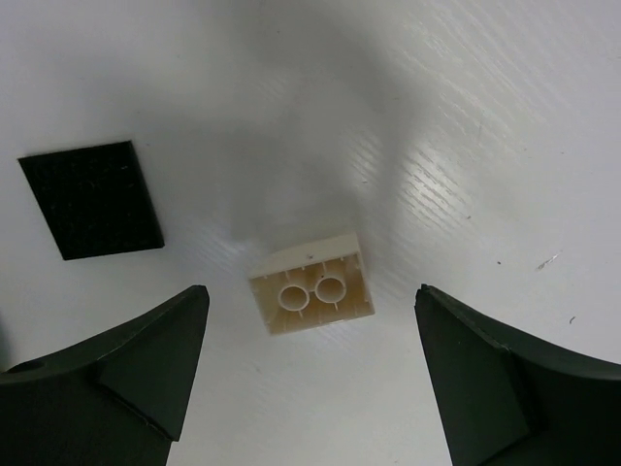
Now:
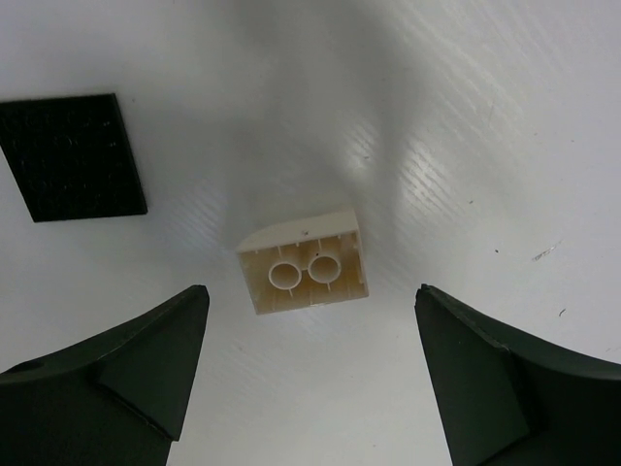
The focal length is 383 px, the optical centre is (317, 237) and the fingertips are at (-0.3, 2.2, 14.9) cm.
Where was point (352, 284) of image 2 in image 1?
[358, 303]
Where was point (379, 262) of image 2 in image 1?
[384, 279]
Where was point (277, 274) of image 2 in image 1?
[287, 296]
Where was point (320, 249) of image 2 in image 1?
[325, 271]
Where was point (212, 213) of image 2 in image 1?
[223, 242]
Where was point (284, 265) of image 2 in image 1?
[292, 288]
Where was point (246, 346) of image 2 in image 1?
[262, 366]
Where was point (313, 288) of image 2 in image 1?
[322, 308]
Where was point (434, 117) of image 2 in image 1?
[426, 141]
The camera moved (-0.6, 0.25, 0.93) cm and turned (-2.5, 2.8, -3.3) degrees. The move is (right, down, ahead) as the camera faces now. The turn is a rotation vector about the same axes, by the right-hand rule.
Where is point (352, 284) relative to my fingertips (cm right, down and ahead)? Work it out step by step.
Same point in image 1: (358, 303)
Lens distortion: small
Without the rotation = (358, 303) rotated by (2.5, -2.8, 3.3) degrees = (336, 287)
Shift in x = 336 - 352 = -16 px
Pixels from centre = 336 - 317 = 19 px
Depth = (focal length * move right - pixels from centre * move ahead) / shift = (383 * (-0.6) - 19 * 0.93) / (-16) = (-229.8 - 17.67) / (-16) = -247.47 / (-16) = 15.5 cm
Right of the camera = (x - centre x) * depth / focal length = (352 - 317) * 15.5 / 383 = 1.4 cm
Down from the camera = (y - centre y) * depth / focal length = (284 - 237) * 15.5 / 383 = 1.9 cm
From the fingertips = (right, down, depth) - fingertips = (1.4, 1.9, 15.5) - (-0.3, 2.2, 14.9) = (1.7, -0.3, 0.6) cm
Is that point where the fingertips would close? maybe
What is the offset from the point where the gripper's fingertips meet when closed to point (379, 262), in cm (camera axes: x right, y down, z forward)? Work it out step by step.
Same point in image 1: (384, 279)
Lens distortion: small
Without the rotation = (384, 279) rotated by (2.5, -2.8, 3.3) degrees = (363, 265)
Shift in x = 363 - 379 = -16 px
Pixels from centre = 363 - 317 = 46 px
Depth = (focal length * move right - pixels from centre * move ahead) / shift = (383 * (-0.6) - 46 * 0.93) / (-16) = (-229.8 - 42.78) / (-16) = -272.58 / (-16) = 17.0 cm
Right of the camera = (x - centre x) * depth / focal length = (379 - 317) * 17.0 / 383 = 2.8 cm
Down from the camera = (y - centre y) * depth / focal length = (262 - 237) * 17.0 / 383 = 1.1 cm
From the fingertips = (right, down, depth) - fingertips = (2.8, 1.1, 17.0) - (-0.3, 2.2, 14.9) = (3.1, -1.1, 2.1) cm
Is that point where the fingertips would close? no
